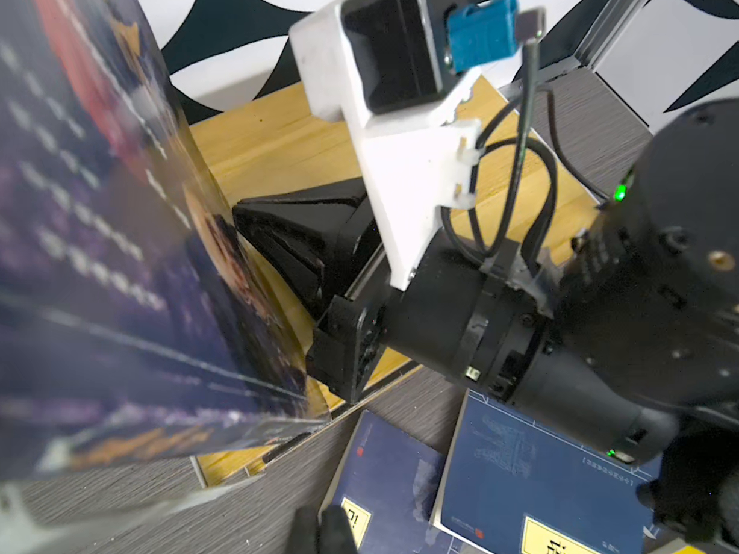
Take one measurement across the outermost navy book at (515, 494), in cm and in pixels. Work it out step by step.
True span ~ 18.9 cm
Edge pixels: (444, 469), (642, 541)
Apparent span = sqrt((642 - 444)**2 + (541 - 469)**2) = 211 px
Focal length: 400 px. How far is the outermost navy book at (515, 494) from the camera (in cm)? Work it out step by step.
Distance from the camera = focal length * true span / apparent span = 400 * 18.9 / 211 = 35.8 cm
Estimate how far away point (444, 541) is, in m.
0.376
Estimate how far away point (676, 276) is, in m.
0.083
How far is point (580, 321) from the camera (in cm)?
11.9
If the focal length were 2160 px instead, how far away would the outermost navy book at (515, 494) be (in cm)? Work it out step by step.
Distance from the camera = focal length * true span / apparent span = 2160 * 18.9 / 211 = 193.5 cm
